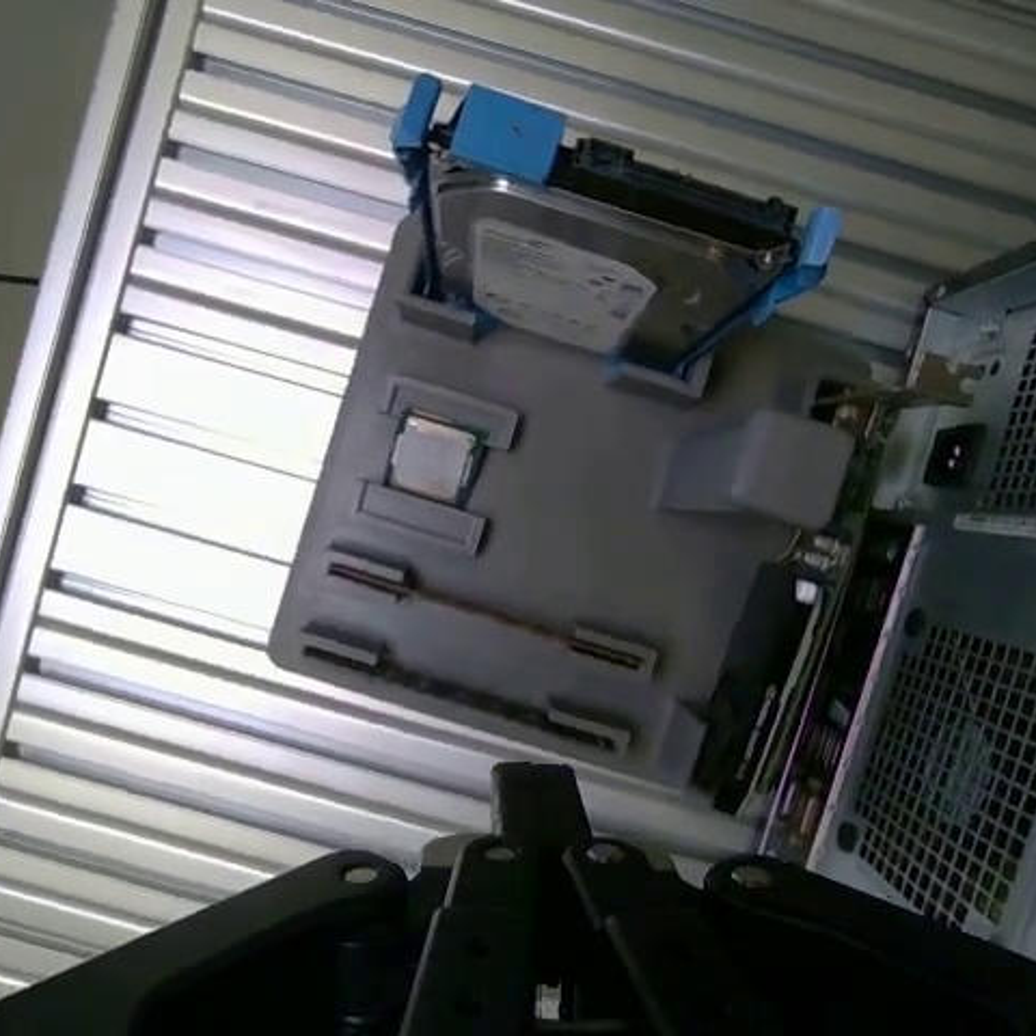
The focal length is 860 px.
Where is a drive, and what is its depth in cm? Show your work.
Location: (603, 270)
Opposite edges: (408, 181), (773, 309)
Size in pixels = sqrt((773 - 408)**2 + (309 - 181)**2) = 387 px
Real size ~ 11.1 cm
Distance = focal length * real size / size in pixels = 860 * 11.1 / 387 = 24.7 cm
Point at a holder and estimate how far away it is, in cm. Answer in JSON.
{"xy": [581, 521], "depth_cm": 36.9}
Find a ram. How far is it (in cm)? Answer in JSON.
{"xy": [506, 620], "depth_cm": 36.7}
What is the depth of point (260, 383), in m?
0.374
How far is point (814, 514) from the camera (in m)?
0.234
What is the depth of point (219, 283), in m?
0.373
